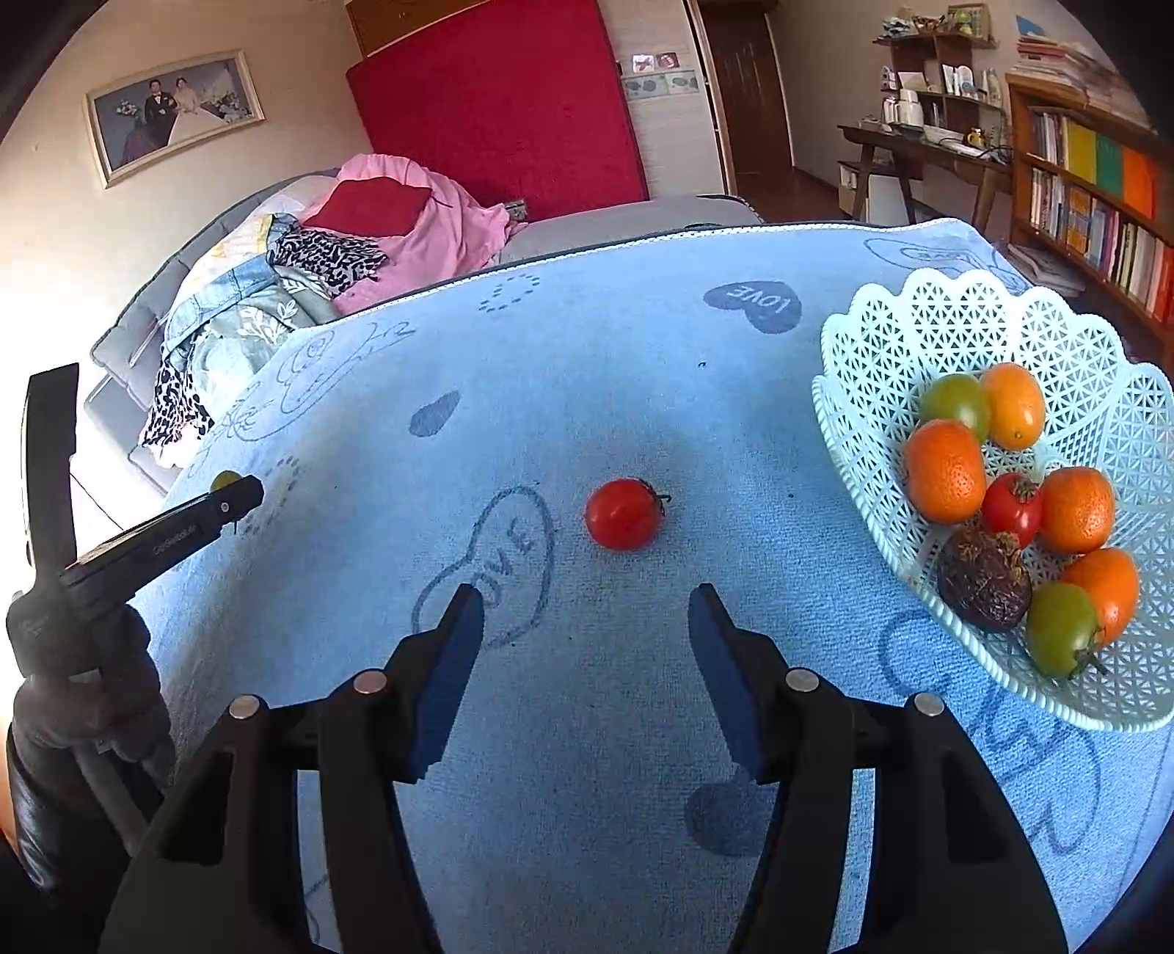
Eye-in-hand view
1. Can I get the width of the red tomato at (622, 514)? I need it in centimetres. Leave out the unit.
2.8
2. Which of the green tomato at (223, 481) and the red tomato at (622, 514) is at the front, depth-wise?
red tomato
